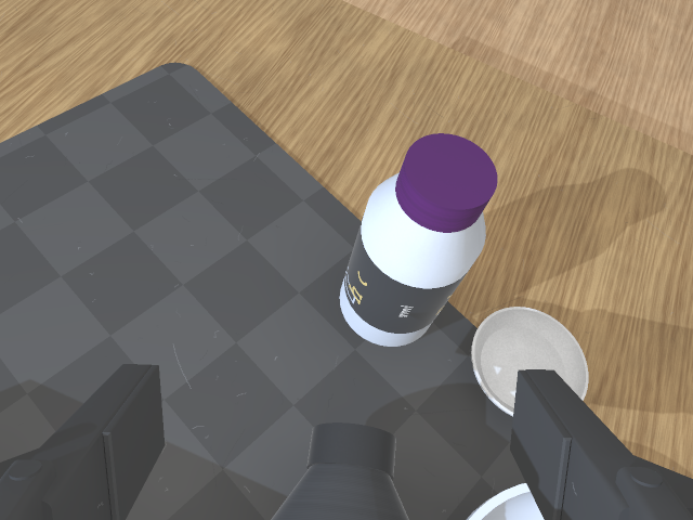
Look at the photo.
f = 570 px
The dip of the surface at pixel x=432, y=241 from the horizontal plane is 64°.
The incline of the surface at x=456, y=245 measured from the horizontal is 64°.
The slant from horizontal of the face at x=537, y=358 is 0°.
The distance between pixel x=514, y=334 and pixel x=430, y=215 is 108 millimeters.
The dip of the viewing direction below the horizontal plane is 59°.
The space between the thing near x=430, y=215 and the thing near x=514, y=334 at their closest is 18 millimeters.
